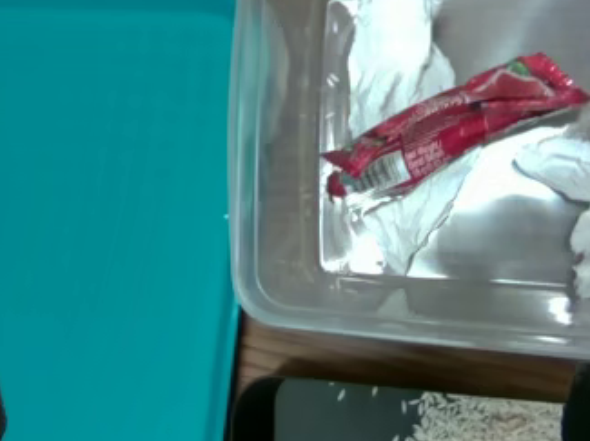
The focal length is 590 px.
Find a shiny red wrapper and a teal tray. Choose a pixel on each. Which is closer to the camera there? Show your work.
Shiny red wrapper: pixel (525, 89), depth ≈ 28.6 cm
Teal tray: pixel (37, 258), depth ≈ 39.1 cm
Comparison: 28.6 < 39.1
Closer to the camera: shiny red wrapper
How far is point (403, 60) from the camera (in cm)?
30.3
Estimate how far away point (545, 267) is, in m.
0.292
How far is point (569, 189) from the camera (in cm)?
28.1
